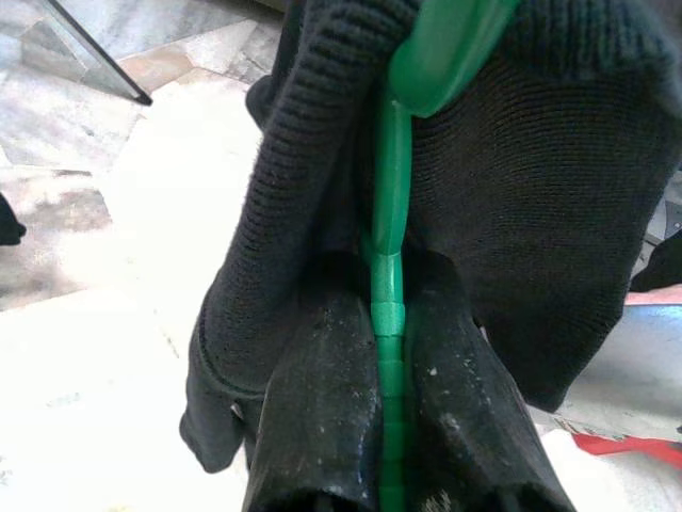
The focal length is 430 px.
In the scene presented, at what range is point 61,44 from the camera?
106.5 centimetres

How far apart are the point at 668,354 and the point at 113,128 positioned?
3.551ft

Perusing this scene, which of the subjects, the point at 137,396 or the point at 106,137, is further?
the point at 106,137

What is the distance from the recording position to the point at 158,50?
1121 millimetres

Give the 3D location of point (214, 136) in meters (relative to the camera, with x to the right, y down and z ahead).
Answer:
(-0.296, -0.298, 1.023)

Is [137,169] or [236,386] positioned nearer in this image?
[236,386]

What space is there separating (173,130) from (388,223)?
105.7 cm

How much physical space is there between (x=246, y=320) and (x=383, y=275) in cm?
3.2

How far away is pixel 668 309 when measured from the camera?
22.0 centimetres

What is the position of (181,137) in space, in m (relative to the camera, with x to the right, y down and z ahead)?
(-0.368, -0.289, 1.001)

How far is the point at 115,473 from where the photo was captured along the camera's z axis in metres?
0.68

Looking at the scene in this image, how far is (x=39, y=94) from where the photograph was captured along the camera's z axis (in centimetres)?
98.3

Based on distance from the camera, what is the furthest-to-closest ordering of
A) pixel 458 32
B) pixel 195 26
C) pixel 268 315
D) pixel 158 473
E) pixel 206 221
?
1. pixel 195 26
2. pixel 206 221
3. pixel 158 473
4. pixel 268 315
5. pixel 458 32

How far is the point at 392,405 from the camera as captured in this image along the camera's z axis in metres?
0.07

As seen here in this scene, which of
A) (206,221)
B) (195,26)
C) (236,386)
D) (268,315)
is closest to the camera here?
(268,315)

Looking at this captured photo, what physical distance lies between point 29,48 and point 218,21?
0.48 m

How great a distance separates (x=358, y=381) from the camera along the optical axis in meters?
0.06

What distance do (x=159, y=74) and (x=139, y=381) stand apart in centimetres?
77.4

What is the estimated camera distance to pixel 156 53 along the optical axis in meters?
1.11

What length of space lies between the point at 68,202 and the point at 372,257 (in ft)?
3.20

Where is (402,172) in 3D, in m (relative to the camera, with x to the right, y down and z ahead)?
(0.011, -0.014, 0.069)

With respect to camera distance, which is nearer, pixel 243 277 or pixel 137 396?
pixel 243 277

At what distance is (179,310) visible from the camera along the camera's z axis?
822 mm
